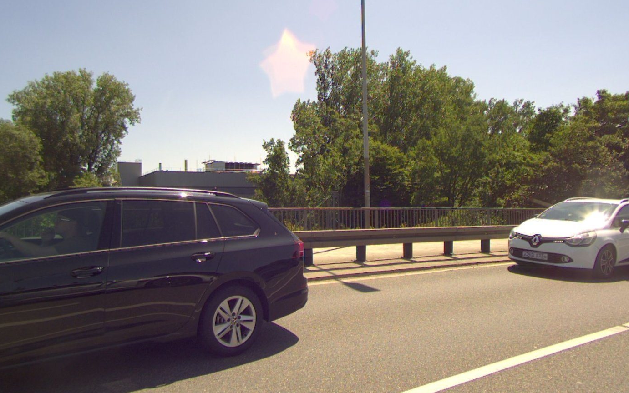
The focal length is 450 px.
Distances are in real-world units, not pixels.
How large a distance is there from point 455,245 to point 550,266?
261 cm

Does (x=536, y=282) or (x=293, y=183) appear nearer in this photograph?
(x=536, y=282)

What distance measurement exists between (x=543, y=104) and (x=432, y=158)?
1454 cm

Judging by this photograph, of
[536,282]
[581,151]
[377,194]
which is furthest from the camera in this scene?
[377,194]

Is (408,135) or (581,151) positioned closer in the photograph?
(581,151)

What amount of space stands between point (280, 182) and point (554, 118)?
23.2 m

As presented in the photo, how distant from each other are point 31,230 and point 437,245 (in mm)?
10174

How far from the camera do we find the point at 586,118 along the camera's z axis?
96.3 ft

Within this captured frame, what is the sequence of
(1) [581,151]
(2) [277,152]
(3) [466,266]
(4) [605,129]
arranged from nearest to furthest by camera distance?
(3) [466,266]
(1) [581,151]
(4) [605,129]
(2) [277,152]

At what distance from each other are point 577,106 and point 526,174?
35.6ft

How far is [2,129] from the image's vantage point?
217 ft

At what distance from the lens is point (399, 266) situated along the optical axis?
8.81 m

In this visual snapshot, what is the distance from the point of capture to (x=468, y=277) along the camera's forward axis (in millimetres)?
8422

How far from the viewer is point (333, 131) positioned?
4686 cm

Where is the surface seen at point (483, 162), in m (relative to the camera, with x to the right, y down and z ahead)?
(15.86, -3.12, 44.18)

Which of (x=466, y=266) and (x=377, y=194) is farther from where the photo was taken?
(x=377, y=194)

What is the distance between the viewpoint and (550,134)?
30402 millimetres

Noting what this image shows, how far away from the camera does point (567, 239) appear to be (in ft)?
29.6

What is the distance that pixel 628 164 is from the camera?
2866cm

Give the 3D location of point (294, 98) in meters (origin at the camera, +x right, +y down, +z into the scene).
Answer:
(-3.44, -15.87, 75.30)

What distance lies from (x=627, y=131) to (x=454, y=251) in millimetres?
27867

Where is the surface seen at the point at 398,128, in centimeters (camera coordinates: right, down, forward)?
(1353, -1068, 7446)

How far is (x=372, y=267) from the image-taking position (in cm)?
849
